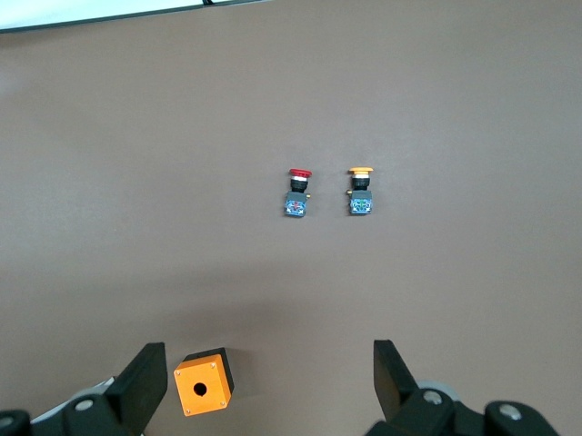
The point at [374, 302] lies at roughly 61 centimetres from the camera.
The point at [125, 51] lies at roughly 61 centimetres from the camera.
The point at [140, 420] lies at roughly 13 centimetres from the camera.
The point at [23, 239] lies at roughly 63 centimetres from the camera.
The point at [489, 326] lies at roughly 60 centimetres from the camera.
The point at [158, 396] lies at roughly 14 centimetres from the camera.
